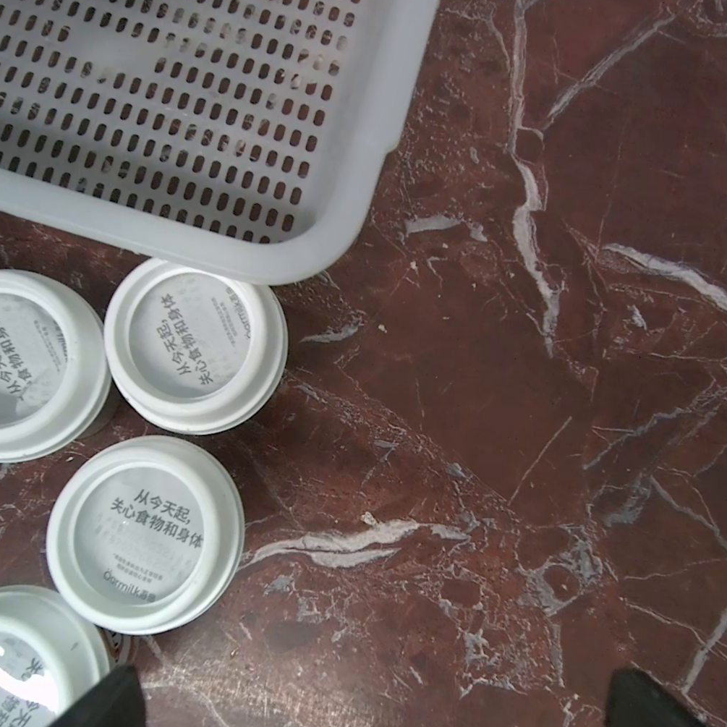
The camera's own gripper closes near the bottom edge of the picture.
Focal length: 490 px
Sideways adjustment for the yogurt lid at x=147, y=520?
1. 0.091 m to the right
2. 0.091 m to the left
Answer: 2.
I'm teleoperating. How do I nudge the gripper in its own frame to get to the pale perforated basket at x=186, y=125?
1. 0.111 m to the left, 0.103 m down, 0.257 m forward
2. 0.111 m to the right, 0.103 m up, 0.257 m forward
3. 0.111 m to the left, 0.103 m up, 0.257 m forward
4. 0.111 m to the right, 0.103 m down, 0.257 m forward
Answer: 3.
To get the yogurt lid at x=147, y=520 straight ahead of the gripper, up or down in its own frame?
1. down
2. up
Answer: 1.
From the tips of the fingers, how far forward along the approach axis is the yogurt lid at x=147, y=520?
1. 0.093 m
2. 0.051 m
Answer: 1.
